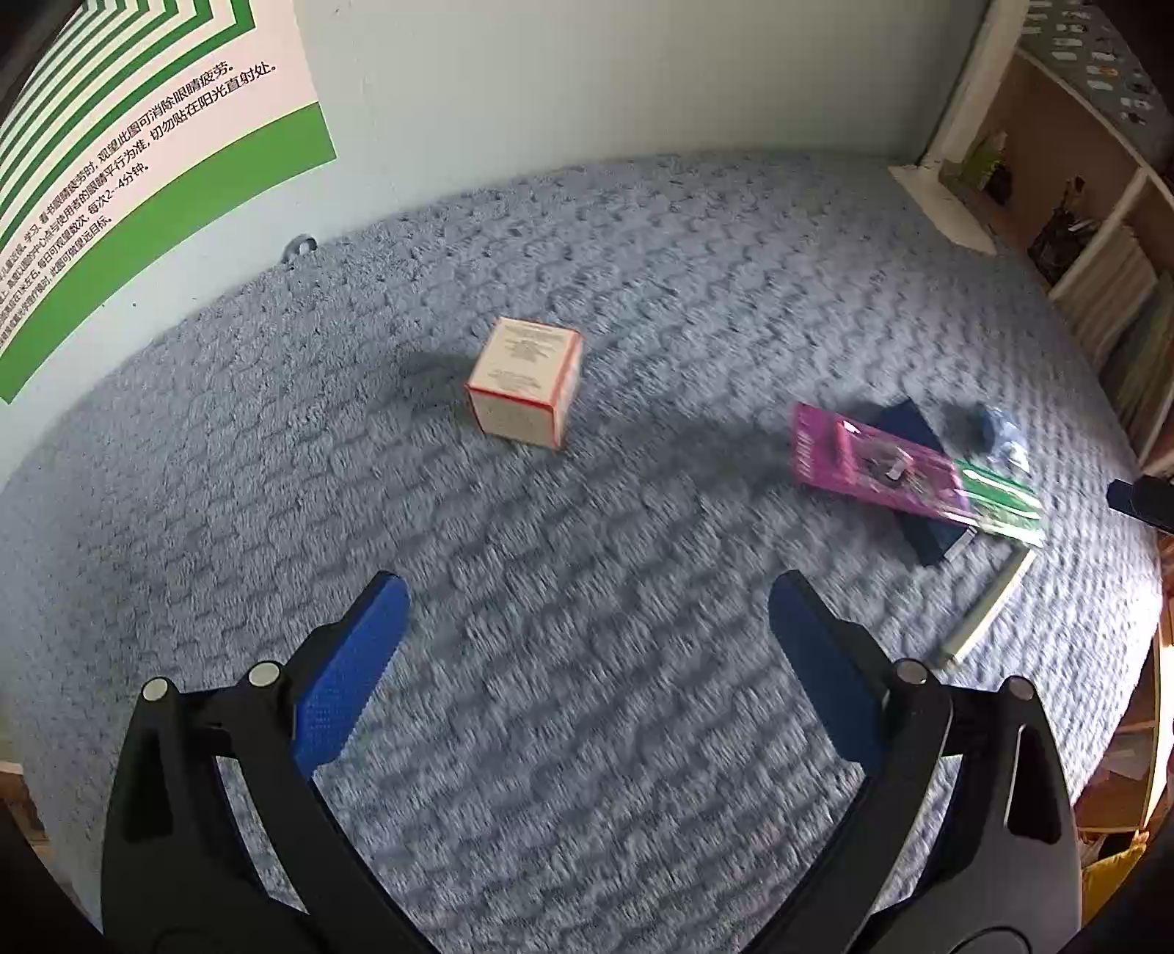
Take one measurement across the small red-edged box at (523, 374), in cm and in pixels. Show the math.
Actual size ≈ 5.2 cm
Opposite edges: (510, 438), (535, 322)
Apparent size = √((535 − 510)² + (438 − 322)²) = 119 px
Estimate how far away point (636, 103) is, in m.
0.268
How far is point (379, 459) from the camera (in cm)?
20.3
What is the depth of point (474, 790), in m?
0.146
